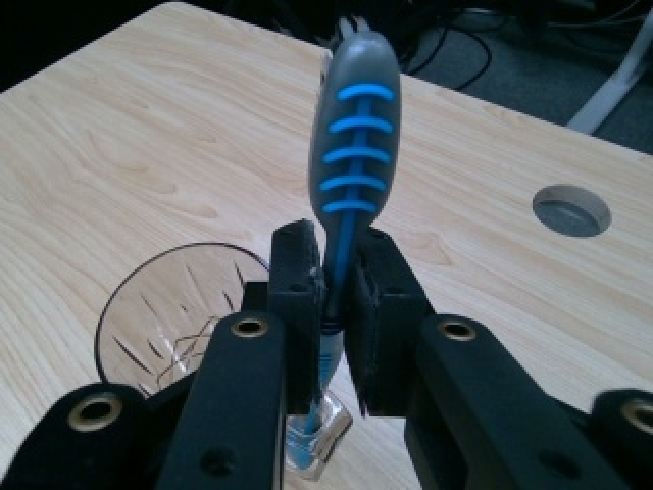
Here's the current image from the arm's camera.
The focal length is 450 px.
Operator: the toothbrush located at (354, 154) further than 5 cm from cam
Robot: Yep.
